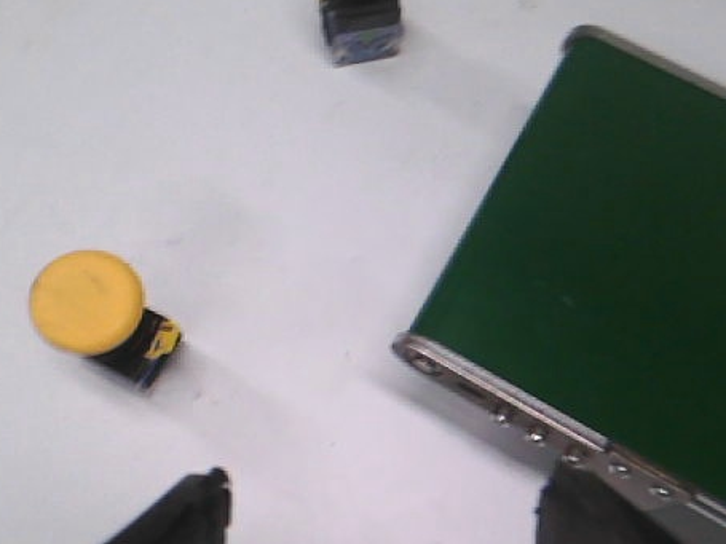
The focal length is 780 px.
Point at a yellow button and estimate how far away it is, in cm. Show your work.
Position in the image: (88, 294)
Opposite edges: (31, 303), (142, 303)
Span in pixels = 142 - 31 = 111 px
Actual span ≈ 3.7 cm
Distance from the camera = focal length · actual span / span in pixels = 780 · 3.7 / 111 = 26.0 cm
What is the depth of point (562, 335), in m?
0.279
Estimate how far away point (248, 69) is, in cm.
38.5
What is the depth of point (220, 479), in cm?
11.9
